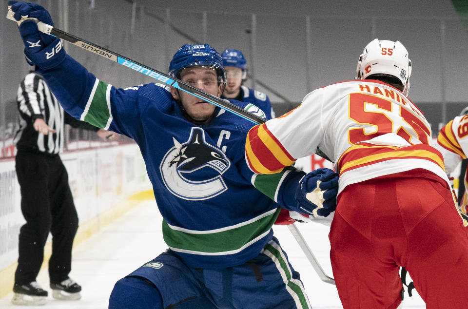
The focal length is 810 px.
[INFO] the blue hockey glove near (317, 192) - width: 0.20 metres
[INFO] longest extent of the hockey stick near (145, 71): 1.58 metres
